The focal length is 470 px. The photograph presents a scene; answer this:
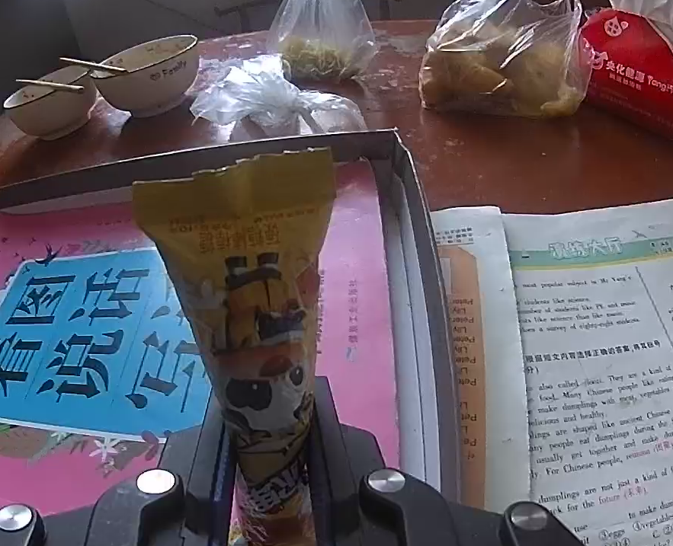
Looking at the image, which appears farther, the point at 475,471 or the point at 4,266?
the point at 4,266

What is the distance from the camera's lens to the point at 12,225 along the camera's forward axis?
279 mm

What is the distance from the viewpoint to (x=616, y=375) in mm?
176

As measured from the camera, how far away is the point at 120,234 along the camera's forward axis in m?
0.262

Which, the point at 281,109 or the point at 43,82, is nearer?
the point at 281,109

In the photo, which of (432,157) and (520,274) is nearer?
(520,274)

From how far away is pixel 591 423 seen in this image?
0.533 feet

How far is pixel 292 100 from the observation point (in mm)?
301

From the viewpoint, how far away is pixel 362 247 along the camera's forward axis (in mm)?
225

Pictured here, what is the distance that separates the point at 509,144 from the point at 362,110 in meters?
0.129

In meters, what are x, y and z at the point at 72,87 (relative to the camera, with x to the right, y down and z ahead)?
(-0.234, -0.170, 0.351)

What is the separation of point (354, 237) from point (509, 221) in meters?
0.093

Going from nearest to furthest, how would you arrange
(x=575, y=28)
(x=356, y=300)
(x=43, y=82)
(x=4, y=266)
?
(x=356, y=300)
(x=4, y=266)
(x=575, y=28)
(x=43, y=82)

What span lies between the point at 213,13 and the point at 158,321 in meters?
1.198

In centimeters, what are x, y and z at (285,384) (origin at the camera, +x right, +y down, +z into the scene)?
(-0.9, 2.0, 8.3)

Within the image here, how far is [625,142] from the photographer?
306 mm

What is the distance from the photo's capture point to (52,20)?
0.980 meters

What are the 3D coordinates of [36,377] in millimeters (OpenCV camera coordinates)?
(-143, 51, 188)

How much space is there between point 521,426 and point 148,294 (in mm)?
183

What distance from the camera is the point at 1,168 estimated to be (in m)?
0.403

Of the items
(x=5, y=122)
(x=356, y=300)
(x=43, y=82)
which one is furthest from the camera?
(x=5, y=122)

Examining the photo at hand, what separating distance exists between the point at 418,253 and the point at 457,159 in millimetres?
135

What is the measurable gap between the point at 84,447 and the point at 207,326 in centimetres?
13.3
